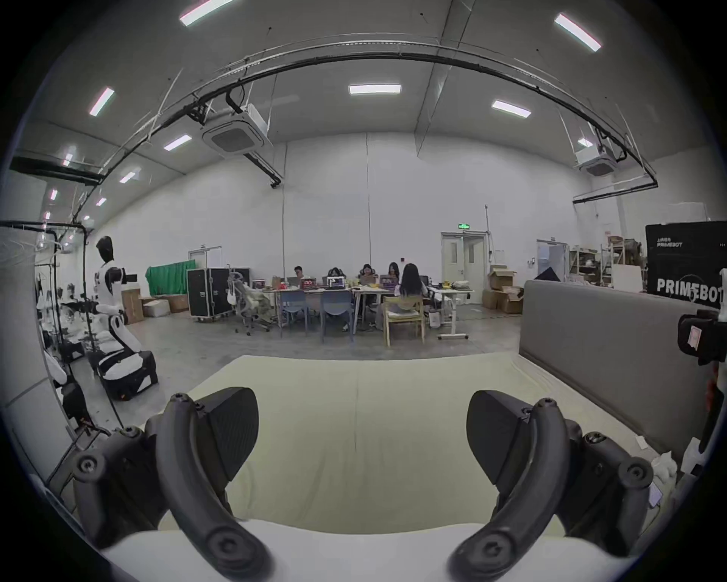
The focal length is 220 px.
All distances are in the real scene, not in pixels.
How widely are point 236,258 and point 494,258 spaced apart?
327.25 inches

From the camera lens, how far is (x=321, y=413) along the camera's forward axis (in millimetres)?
812

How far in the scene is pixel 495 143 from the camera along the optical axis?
5.408 m

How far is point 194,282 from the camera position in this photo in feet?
13.682

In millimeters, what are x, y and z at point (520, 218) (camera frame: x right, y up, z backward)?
(5214, 2461, -5725)

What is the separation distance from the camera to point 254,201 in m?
6.070

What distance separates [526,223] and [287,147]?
8.428m

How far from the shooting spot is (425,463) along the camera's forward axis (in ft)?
1.685

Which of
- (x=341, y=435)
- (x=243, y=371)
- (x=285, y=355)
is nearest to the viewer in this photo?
(x=341, y=435)

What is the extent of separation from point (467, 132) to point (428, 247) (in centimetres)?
418.7

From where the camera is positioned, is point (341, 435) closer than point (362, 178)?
Yes

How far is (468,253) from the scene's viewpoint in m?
6.161

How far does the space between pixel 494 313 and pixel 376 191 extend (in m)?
4.702

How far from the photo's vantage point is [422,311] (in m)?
3.148

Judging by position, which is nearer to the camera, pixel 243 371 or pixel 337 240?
pixel 243 371

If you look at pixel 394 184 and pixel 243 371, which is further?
pixel 394 184

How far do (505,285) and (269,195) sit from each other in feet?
25.456

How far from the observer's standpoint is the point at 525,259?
5.877 m

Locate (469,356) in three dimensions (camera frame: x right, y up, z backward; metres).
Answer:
(0.718, -0.440, -1.315)

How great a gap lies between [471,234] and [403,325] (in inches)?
152.43

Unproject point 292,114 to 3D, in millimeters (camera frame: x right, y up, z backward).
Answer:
(-1984, 4944, -4462)

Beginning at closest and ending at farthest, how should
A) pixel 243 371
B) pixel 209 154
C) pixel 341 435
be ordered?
pixel 341 435 → pixel 243 371 → pixel 209 154

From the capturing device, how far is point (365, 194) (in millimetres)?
5931
